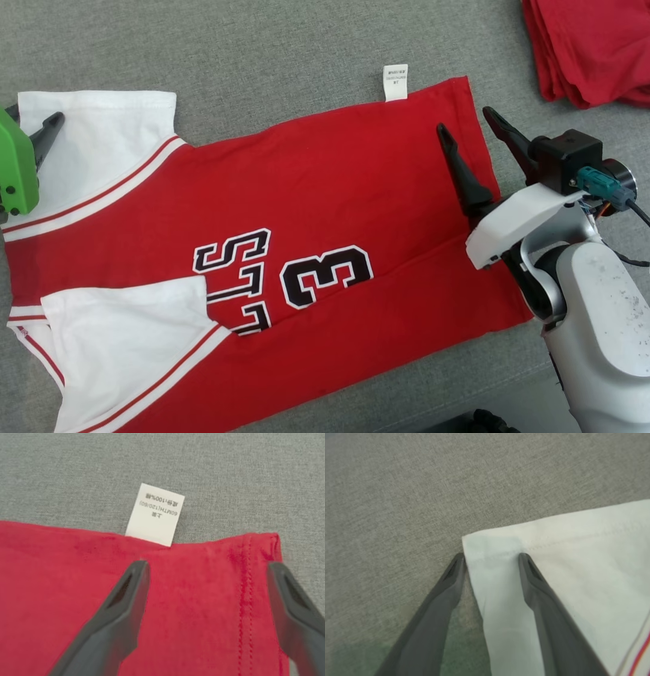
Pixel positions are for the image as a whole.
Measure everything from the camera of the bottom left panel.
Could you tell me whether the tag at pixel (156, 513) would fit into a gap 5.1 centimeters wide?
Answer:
yes
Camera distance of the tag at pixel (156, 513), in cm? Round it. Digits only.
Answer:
17
